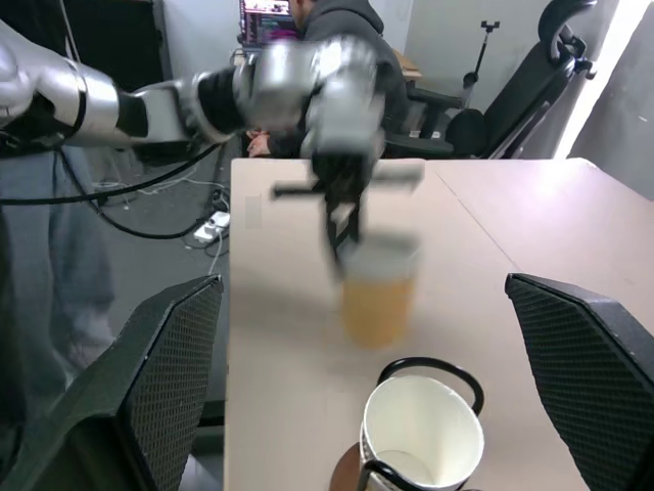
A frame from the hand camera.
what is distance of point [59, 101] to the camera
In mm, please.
313mm

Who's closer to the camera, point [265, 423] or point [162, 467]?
point [162, 467]

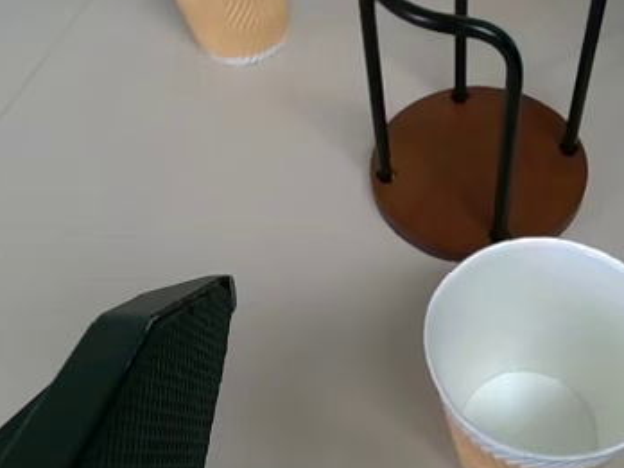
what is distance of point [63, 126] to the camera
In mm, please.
411mm

